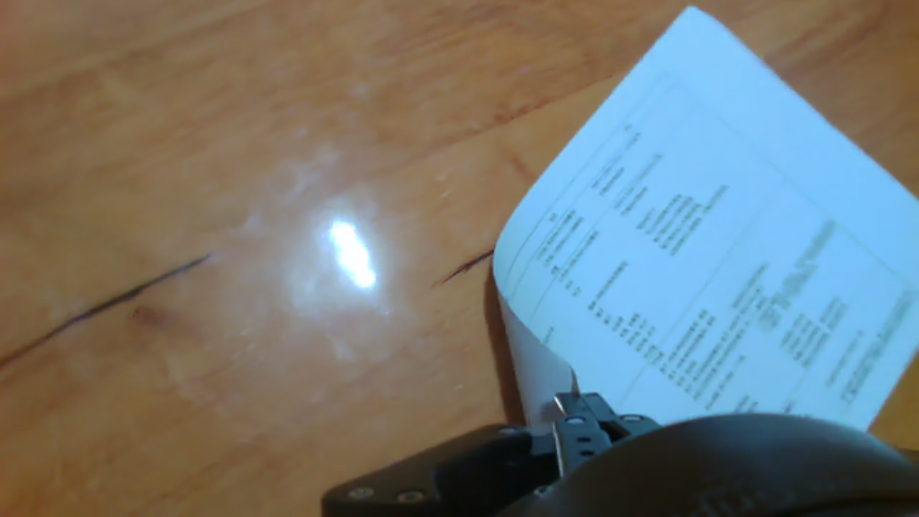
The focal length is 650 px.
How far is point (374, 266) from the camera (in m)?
0.306
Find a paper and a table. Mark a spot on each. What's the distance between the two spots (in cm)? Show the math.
Paper: pixel (705, 273), depth ≈ 33.0 cm
Table: pixel (216, 171), depth ≈ 30.2 cm
Gap in the image plane ≈ 24.2 cm
Depth gap = 33.0 - 30.2 = 2.8 cm
Straight-line distance = sqrt(gap in the image plane^2 + depth gap^2) = sqrt(24.2^2 + 2.8^2) = 24.4 cm
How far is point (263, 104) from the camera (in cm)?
31.0
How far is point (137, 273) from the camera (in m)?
0.289
